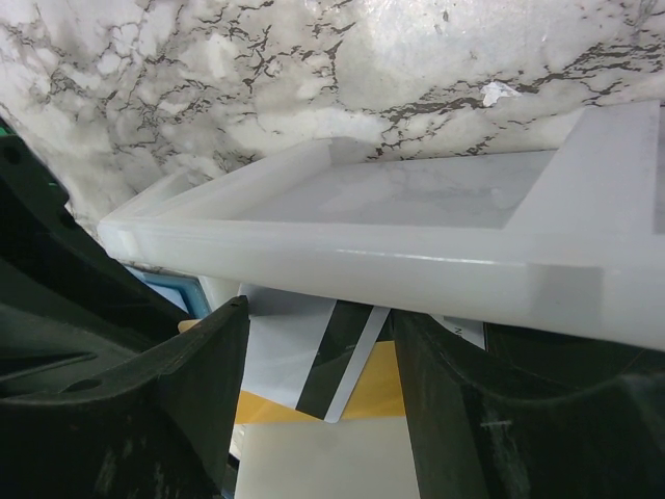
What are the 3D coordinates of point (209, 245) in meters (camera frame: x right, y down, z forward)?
(-0.033, -0.002, 0.106)

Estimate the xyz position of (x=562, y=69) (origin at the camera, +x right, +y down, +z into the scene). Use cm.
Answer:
(5.5, -4.5, 9.8)

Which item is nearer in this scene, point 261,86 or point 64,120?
point 261,86

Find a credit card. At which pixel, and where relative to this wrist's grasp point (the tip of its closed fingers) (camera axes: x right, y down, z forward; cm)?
(301, 353), offset (-0.7, 1.9, 0.7)

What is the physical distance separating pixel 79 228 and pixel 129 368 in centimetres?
11.5

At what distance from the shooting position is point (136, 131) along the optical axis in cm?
21.8

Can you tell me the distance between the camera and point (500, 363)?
3.37 inches

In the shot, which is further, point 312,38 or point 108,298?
point 108,298

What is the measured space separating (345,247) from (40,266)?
5.68 inches

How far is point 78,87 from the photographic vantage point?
23.3 cm

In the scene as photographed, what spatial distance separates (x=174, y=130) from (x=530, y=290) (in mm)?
185

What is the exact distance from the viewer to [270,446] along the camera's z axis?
0.17 m

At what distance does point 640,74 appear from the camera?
0.297 feet

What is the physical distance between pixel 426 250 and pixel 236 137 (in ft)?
0.42

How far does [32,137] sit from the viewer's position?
30.4 centimetres

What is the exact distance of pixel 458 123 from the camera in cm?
11.9

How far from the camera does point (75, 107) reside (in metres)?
0.25

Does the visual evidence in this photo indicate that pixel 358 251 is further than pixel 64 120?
No
